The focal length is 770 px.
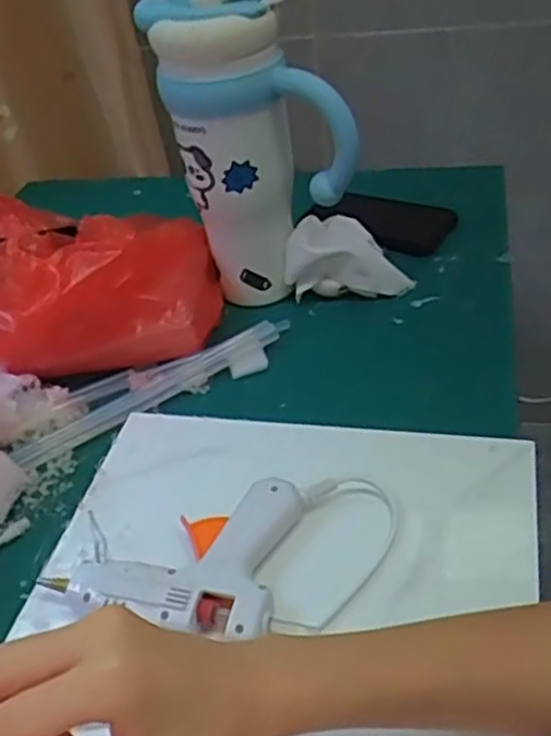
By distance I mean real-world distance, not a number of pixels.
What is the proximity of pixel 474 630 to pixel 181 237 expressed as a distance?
430 millimetres

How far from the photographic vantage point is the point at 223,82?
0.576 metres

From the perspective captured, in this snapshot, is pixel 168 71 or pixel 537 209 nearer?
pixel 168 71

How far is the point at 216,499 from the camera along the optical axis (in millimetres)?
518

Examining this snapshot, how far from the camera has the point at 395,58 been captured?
3.788ft

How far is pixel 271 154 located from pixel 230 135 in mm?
39

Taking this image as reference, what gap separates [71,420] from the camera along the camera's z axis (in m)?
0.605

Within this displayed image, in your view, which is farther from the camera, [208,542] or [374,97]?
[374,97]

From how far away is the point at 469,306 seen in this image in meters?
0.690

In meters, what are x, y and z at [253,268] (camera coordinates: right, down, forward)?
(-0.020, -0.087, 0.677)

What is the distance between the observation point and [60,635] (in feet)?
0.890

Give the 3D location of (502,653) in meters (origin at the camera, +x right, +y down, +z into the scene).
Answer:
(0.102, 0.128, 0.346)

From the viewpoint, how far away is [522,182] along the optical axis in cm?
122.9

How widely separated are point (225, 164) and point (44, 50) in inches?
19.60

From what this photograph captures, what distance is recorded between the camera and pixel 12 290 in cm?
56.4

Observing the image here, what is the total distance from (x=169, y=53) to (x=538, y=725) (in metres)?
0.493

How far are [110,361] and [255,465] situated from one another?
0.169 meters

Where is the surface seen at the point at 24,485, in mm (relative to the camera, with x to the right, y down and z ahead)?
(-173, 81, 539)

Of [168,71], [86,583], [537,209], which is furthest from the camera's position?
[537,209]

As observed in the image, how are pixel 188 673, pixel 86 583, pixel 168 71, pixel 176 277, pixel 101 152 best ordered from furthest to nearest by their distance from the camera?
pixel 101 152
pixel 176 277
pixel 168 71
pixel 86 583
pixel 188 673

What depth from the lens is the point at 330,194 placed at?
2.033 ft

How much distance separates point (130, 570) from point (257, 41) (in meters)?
0.375

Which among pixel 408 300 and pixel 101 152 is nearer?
pixel 408 300
